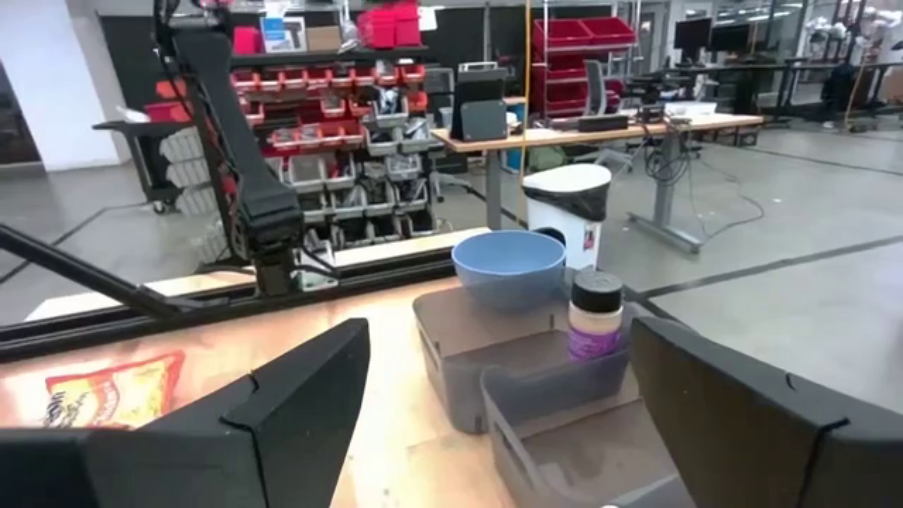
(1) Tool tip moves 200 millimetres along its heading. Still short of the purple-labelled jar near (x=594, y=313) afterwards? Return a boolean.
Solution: true
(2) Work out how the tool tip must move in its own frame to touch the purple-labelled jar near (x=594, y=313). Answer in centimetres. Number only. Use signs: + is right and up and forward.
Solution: (11.4, -13.5, 26.5)
